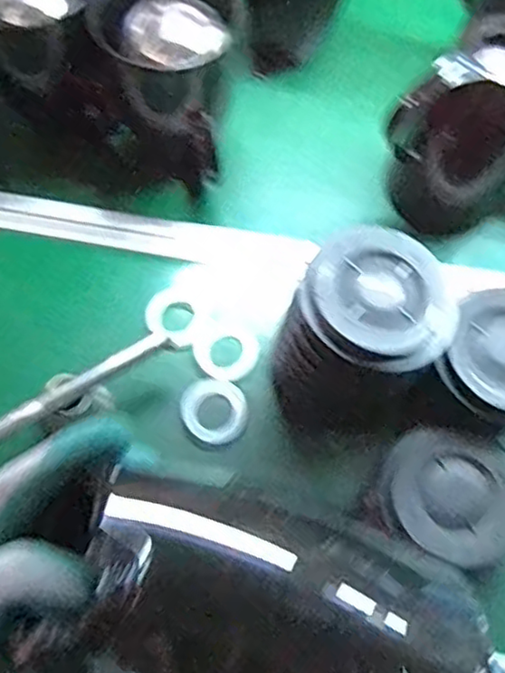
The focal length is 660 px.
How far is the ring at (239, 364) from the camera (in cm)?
65.2
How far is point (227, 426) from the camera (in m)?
0.624
